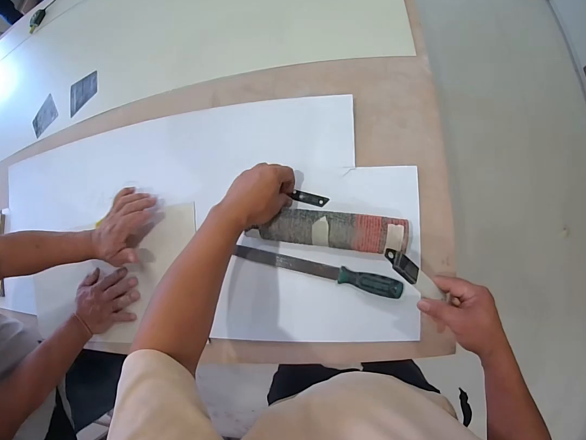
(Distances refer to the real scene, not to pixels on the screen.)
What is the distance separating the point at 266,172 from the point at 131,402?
34.1 cm

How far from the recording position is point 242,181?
1.552 feet

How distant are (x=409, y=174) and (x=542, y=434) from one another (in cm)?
44.4

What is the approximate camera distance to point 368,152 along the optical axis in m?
0.534

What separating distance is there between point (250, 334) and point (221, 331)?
0.182 feet

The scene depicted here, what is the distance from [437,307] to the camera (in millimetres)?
387

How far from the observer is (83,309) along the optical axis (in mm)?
573

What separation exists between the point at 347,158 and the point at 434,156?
5.69 inches

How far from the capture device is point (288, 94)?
22.49 inches

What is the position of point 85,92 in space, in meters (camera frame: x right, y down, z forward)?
(-0.520, -0.326, 0.671)

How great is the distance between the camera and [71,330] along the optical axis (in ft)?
1.768

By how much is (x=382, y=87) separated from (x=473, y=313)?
400mm

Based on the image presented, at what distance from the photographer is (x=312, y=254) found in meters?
0.534

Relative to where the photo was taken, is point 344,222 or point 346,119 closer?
point 344,222

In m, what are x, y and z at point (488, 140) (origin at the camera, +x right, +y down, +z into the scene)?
(0.795, -0.350, 1.183)

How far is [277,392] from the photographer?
72.3cm

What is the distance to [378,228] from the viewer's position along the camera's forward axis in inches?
18.87

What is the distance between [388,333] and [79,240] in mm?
579

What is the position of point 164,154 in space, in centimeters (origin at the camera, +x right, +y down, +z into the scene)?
(-24.7, -12.8, 59.6)
